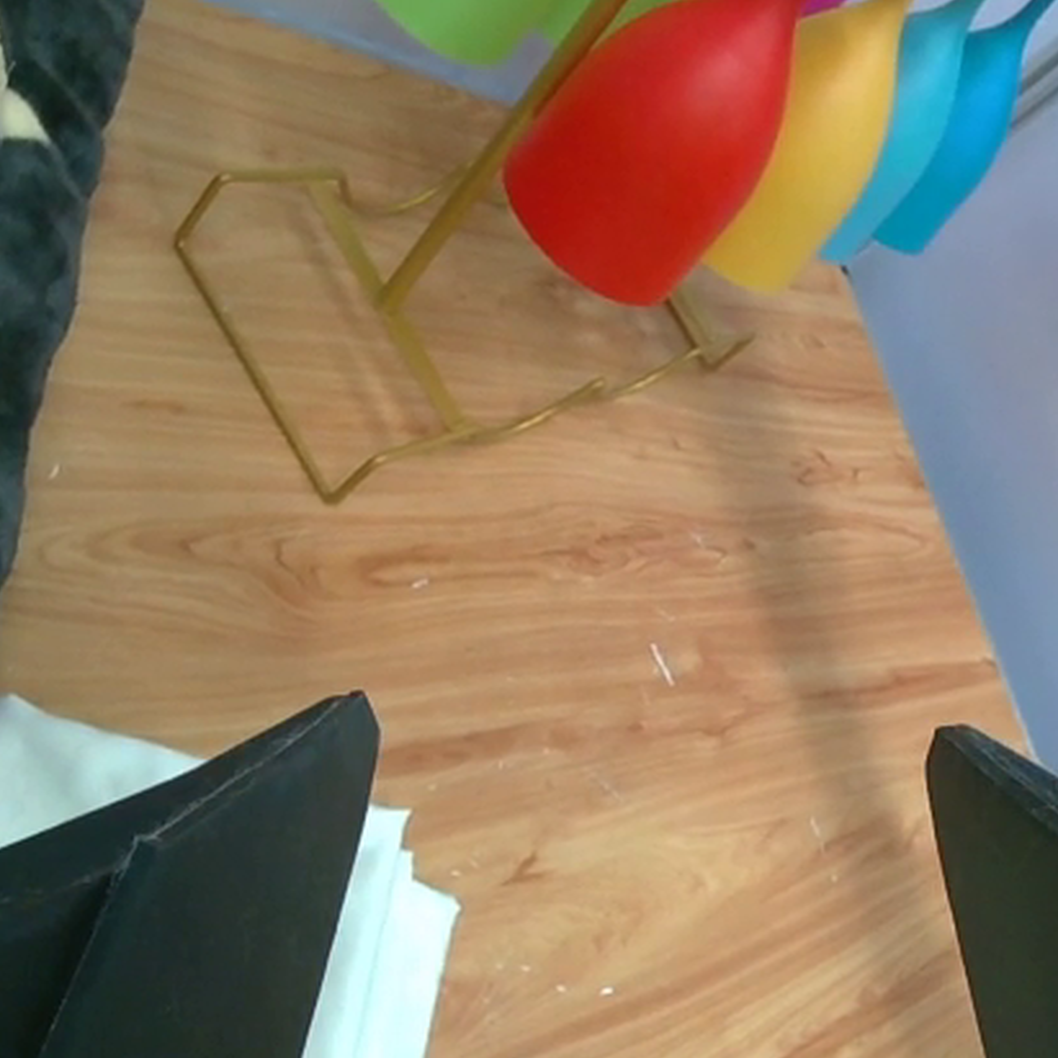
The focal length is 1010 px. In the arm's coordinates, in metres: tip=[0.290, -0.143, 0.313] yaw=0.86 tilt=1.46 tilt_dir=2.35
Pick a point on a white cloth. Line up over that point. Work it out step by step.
White cloth: at (45, 768)
Where the gripper would land: (127, 1002)
Gap right in the picture: about -0.052 m
Gap up in the picture: about 0.069 m
Picture right, in the arm's axes = (cos(yaw), sin(yaw)) = (cos(0.86), sin(0.86)) = (0.652, 0.758)
Picture up, in the arm's axes = (-sin(yaw), cos(yaw)) = (-0.758, 0.652)
Move = gap right * picture right + gap up * picture up = -0.052 * (0.652, 0.758) + 0.069 * (-0.758, 0.652) = (-0.086, 0.006) m
Goal = tip + move = (0.290, -0.143) + (-0.086, 0.006) = (0.204, -0.137) m
Length of the move = sqrt((-0.086)^2 + 0.006^2) = 0.086 m
Lined up before the move (within 0.02 m)? 0.086 >= 0.02, so no
